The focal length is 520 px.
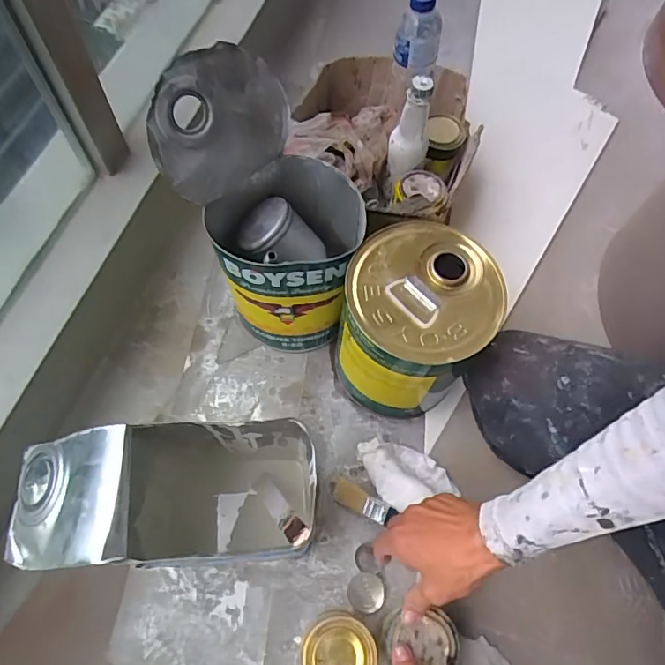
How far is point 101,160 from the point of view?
2.124ft

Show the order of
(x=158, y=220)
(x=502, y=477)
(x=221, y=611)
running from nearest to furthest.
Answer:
1. (x=221, y=611)
2. (x=502, y=477)
3. (x=158, y=220)

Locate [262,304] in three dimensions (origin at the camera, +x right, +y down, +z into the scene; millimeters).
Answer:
(-81, -32, 607)

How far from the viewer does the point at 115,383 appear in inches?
26.14

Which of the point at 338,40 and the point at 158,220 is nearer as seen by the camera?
the point at 158,220

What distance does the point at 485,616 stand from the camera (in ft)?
1.915

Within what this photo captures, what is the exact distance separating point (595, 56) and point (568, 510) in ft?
3.120

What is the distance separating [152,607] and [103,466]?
0.267 metres

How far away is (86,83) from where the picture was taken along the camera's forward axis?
1.873ft

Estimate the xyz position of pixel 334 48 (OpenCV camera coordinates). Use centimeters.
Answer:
(0.5, -64.2, 118.2)

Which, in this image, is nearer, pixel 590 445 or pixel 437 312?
pixel 590 445

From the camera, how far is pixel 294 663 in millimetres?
561

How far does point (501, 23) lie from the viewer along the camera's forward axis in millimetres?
1014

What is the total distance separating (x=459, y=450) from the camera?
64.8 cm

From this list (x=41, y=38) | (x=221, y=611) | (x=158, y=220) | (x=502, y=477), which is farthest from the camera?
(x=158, y=220)

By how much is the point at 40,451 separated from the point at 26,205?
317 millimetres

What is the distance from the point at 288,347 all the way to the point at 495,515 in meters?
0.352

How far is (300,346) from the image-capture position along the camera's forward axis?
27.31 inches

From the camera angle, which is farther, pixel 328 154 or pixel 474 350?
pixel 328 154

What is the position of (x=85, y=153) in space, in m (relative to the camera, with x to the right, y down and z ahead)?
(-0.304, -0.221, 0.642)

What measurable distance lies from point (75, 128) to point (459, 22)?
76.5 cm

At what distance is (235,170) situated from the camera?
577mm

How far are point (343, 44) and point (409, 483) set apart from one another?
39.51 inches
